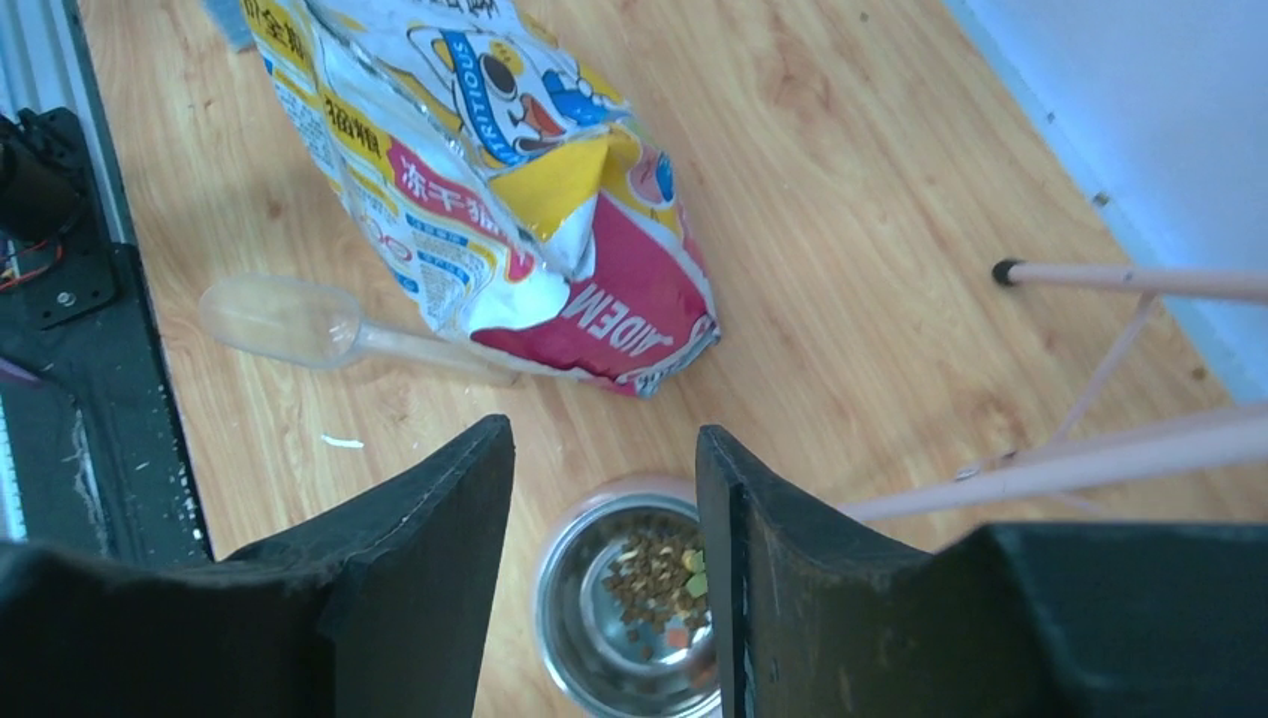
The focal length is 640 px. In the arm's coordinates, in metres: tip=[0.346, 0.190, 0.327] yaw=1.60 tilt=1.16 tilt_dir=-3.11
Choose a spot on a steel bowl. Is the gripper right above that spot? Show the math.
Steel bowl: pixel (622, 684)
Going straight down, the gripper lands at: (629, 501)
Gap right in the image ≈ -0.005 m
Gap up in the image ≈ -0.109 m
Image right, in the arm's axes = (cos(yaw), sin(yaw)) = (cos(1.60), sin(1.60)) = (-0.029, 1.000)
Image up, in the arm's axes = (-sin(yaw), cos(yaw)) = (-1.000, -0.029)
Move = gap right × image right + gap up × image up = -0.005 × (-0.029, 1.000) + (-0.109) × (-1.000, -0.029) = (0.109, -0.002) m
Target = tip + move = (0.346, 0.190) + (0.109, -0.002) = (0.455, 0.188) m
Length of the move = √(0.109² + (-0.002)²) = 0.109 m
Lined up (within 0.02 m)? 0.109 ≥ 0.02, so no
